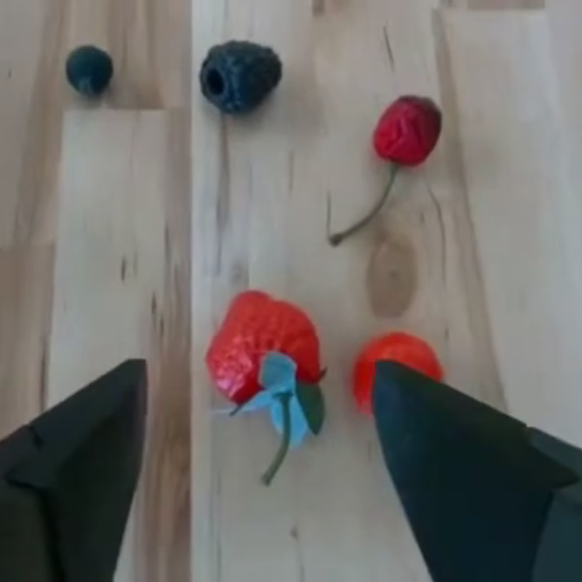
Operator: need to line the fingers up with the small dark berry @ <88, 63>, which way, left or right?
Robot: Left
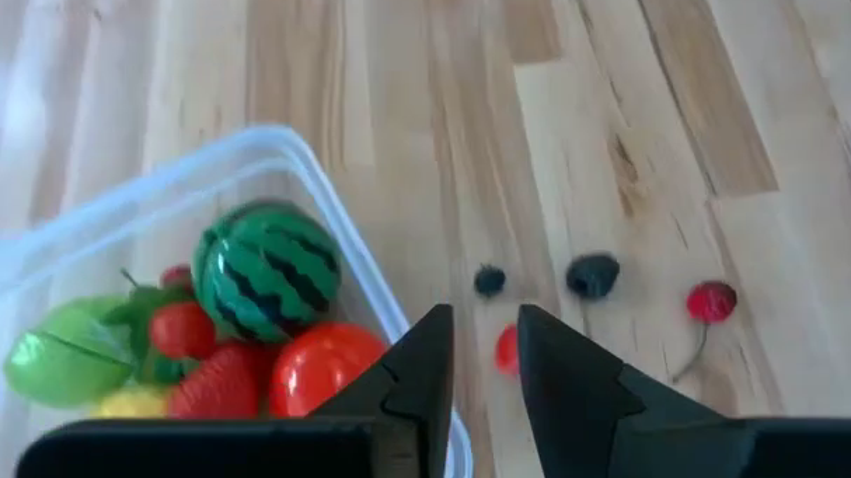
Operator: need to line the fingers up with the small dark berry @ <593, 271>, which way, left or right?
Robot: Right
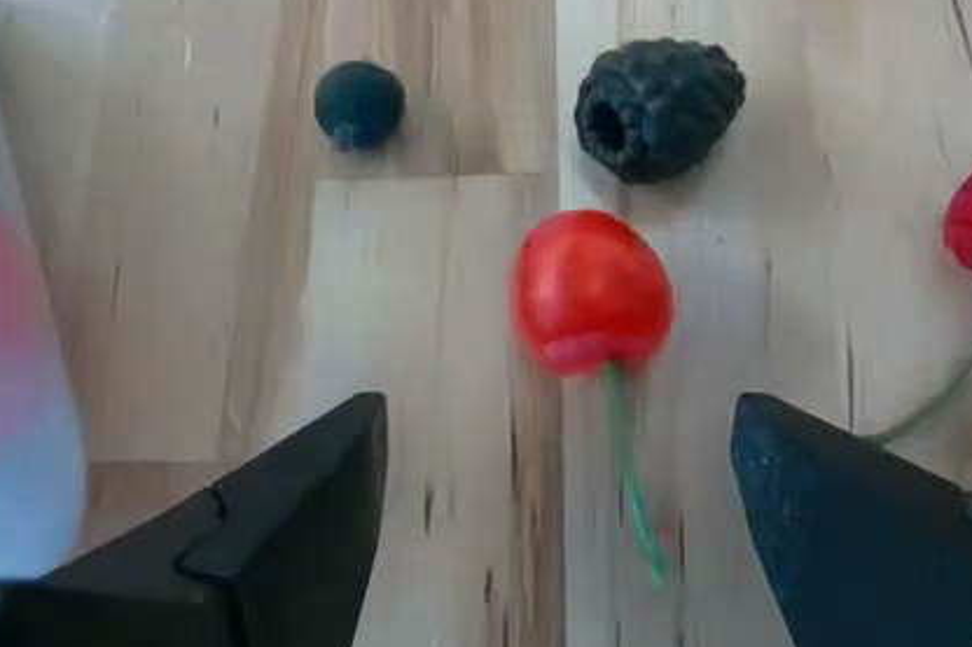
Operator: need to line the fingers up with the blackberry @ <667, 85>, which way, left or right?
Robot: Right
